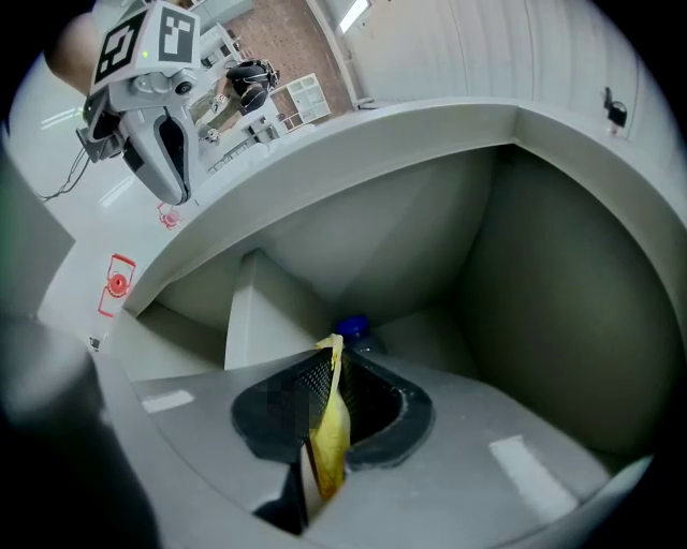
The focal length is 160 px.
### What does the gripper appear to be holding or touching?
A limp, crumpled yellow item

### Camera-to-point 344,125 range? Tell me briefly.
Close to 0.055 meters.

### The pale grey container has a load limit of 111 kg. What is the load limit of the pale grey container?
111 kg

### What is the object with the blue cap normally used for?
It is normally used for holding a liquid, such as drinking water.

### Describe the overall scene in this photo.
A wide, round fisheye view looks past a dark-padded gripper into a pale grey container with dividers. Something limp and yellow is between the gripper's jaws, and a blue cap shows just behind it. Beyond the container are a white device with black-and-white square markers, a white surface with red markings, and a room with a brown floor.

